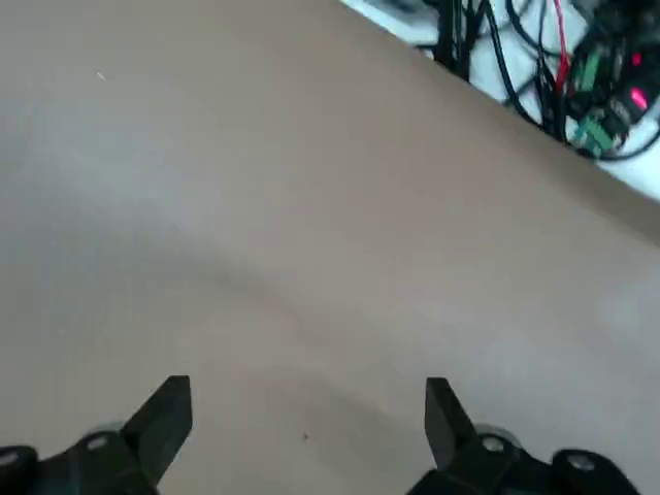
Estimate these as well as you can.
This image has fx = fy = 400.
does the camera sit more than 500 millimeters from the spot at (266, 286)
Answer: no
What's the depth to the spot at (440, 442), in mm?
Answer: 117 millimeters
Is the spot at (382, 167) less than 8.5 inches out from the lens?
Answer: no
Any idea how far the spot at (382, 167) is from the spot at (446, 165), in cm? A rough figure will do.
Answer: 5 centimeters
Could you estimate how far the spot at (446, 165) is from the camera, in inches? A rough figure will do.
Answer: 12 inches
